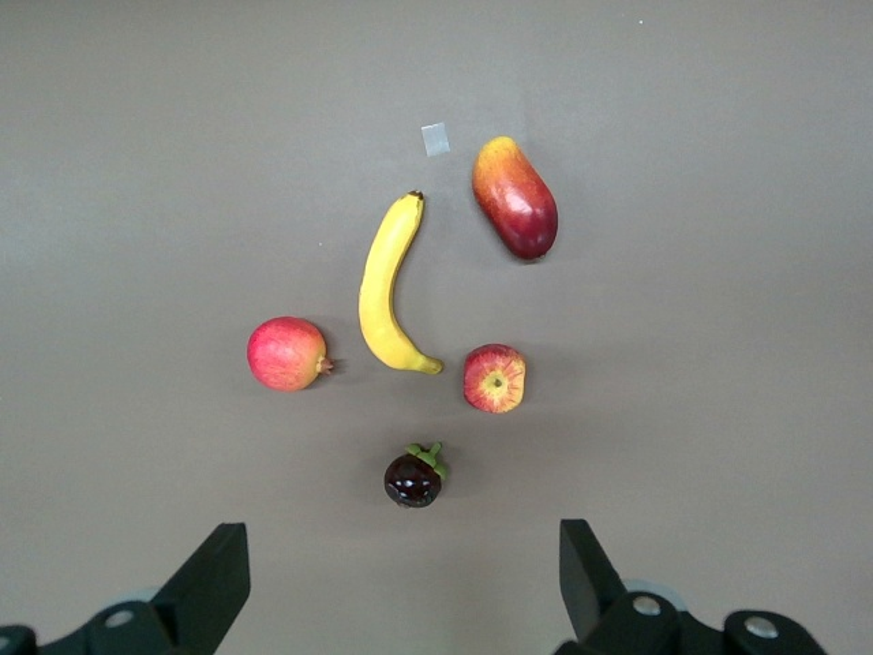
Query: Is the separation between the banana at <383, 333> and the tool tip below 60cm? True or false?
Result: True
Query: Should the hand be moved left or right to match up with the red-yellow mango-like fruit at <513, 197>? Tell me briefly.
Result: The answer is right.
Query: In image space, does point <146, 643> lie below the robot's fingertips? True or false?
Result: True.
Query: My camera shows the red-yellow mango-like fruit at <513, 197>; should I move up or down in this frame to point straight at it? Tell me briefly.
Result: Up, toward the red-yellow mango-like fruit at <513, 197>.
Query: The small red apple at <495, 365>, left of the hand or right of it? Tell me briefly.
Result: Right.
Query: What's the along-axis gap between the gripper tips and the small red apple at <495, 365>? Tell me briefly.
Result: It's 34.9cm.
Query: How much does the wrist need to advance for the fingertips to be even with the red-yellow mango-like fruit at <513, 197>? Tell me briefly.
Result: 34.1cm along the approach axis.
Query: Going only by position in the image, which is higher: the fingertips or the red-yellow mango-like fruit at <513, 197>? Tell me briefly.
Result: In the image, the red-yellow mango-like fruit at <513, 197> appears higher than the fingertips.
